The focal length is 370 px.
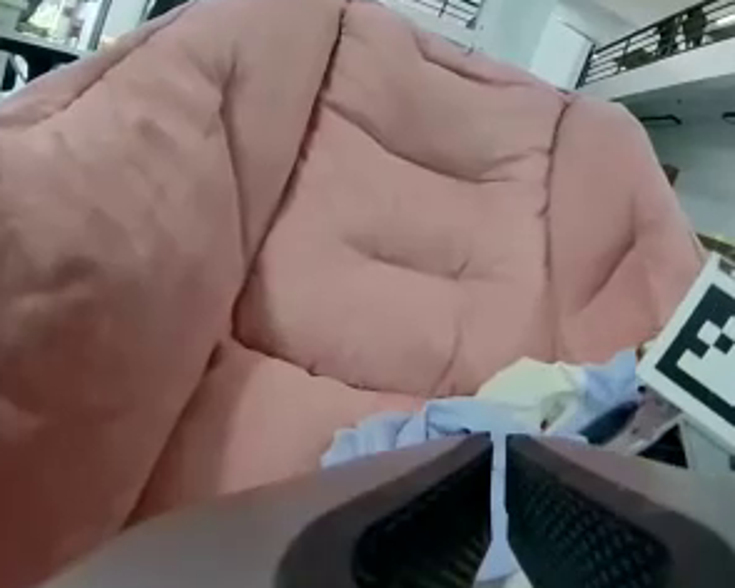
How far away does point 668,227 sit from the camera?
0.354 metres

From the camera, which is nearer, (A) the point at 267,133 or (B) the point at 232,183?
(B) the point at 232,183

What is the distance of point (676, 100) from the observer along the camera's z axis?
132.51 inches

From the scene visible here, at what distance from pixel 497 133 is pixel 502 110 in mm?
38

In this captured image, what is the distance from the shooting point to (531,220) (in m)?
0.461

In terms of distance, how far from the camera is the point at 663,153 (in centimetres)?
420.2

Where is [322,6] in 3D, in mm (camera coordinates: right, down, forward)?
(-80, -358, 417)

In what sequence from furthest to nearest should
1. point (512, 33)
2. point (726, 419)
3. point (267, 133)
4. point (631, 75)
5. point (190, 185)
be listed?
1. point (631, 75)
2. point (512, 33)
3. point (267, 133)
4. point (190, 185)
5. point (726, 419)

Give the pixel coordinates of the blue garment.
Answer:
(419, 432)

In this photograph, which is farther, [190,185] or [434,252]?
[434,252]

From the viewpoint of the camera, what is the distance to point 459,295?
0.435 meters

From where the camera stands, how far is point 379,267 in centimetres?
42.9

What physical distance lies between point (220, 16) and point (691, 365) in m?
0.453

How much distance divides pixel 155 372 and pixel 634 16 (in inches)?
339.52

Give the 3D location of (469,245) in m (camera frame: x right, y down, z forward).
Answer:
(0.123, -0.059, 0.449)

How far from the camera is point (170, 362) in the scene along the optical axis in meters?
0.217

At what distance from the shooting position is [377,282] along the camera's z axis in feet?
1.367

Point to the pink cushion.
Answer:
(75,260)

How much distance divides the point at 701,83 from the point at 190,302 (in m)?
4.886
